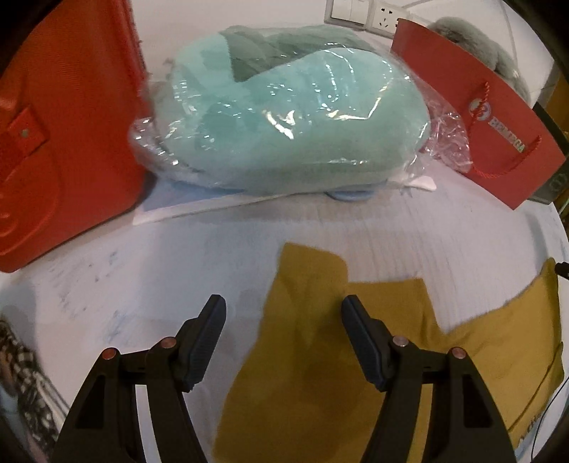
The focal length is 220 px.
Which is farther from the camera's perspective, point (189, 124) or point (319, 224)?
point (319, 224)

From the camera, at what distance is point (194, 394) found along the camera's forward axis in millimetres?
106

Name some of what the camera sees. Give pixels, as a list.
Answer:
- red plastic case (64,135)
- white wall socket (388,19)

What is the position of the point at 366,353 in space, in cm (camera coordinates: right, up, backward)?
(3.3, -4.3, -7.5)

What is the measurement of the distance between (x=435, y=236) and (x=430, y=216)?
0.067 feet

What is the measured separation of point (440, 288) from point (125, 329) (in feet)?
0.79

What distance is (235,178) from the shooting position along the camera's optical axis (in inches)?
5.39

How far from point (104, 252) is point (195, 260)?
0.09 metres

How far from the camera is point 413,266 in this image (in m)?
0.15

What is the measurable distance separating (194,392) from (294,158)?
0.513 ft

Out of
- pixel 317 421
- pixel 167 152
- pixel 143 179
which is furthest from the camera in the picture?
pixel 143 179

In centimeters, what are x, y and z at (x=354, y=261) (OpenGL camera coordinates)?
(5.1, -1.2, -14.8)

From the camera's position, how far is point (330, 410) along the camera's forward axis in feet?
0.32

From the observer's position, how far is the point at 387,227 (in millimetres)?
161

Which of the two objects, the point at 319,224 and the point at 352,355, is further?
the point at 319,224

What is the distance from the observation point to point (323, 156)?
0.398 ft

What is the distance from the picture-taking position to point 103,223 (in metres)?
0.15

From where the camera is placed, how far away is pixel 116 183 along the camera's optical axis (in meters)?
0.12
